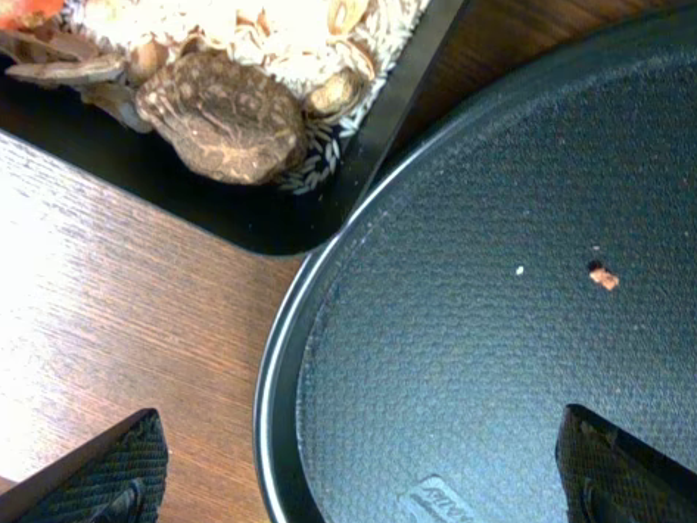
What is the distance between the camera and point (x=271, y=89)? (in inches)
It's roughly 6.4 in from the lens.

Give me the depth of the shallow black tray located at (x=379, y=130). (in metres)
Roughly 0.160 m.

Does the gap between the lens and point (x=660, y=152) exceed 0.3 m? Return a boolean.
False

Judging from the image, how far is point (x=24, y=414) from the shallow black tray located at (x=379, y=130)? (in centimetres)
Around 22.5 cm, point to point.

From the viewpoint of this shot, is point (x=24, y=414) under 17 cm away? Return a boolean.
False

